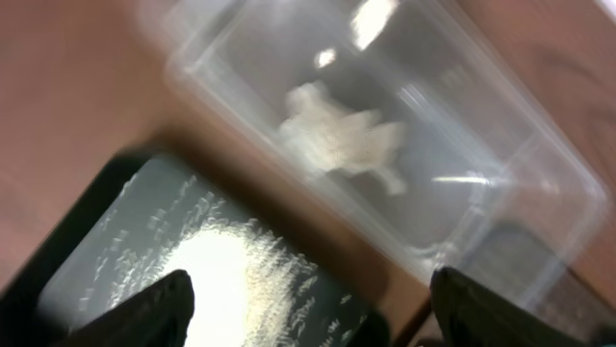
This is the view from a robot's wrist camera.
Comparing how far pixel 199,227 and pixel 537,55 are from the camera, the nearer is pixel 199,227.
The 3D distance between pixel 538,50 and pixel 199,227 comes to 15 inches.
Straight-line distance, pixel 133,246 to pixel 357,47: 11 inches.
